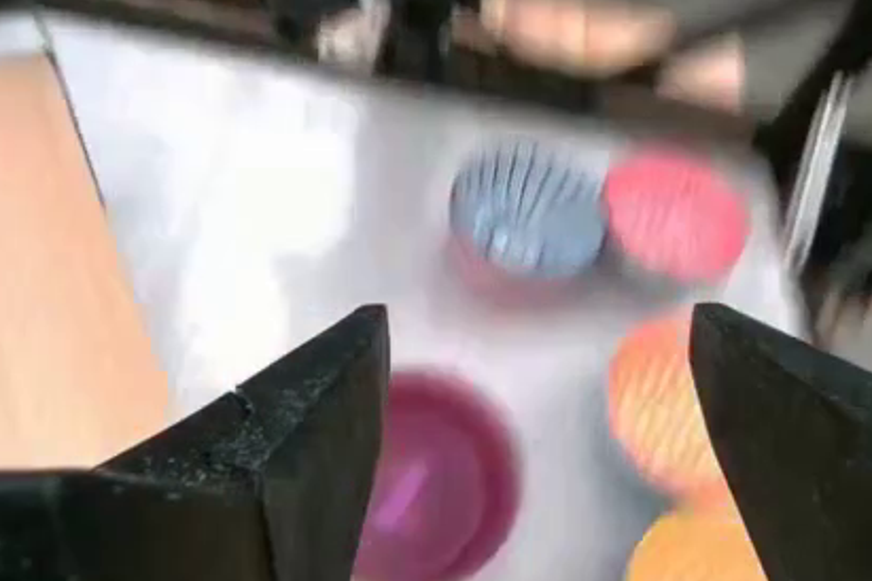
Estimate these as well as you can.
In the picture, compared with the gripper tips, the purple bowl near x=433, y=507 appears lower.
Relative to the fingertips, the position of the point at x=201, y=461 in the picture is lower.
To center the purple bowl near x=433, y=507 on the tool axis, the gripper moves 4 cm left and 25 cm down.
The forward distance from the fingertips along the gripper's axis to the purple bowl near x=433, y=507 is 23 cm.
